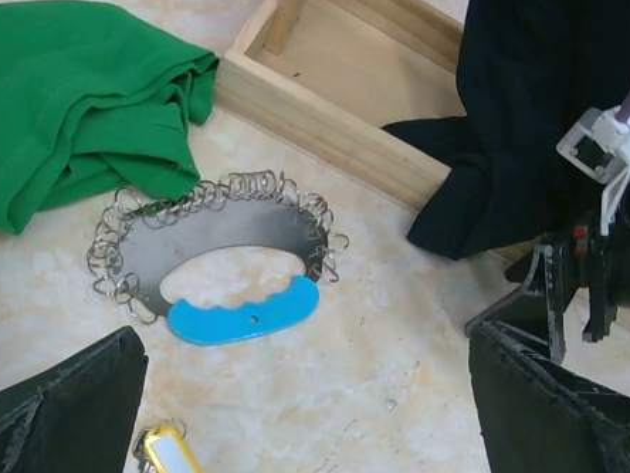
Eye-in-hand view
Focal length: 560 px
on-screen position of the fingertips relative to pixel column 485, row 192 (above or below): below
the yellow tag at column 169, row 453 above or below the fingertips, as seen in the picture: below
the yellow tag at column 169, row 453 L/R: left
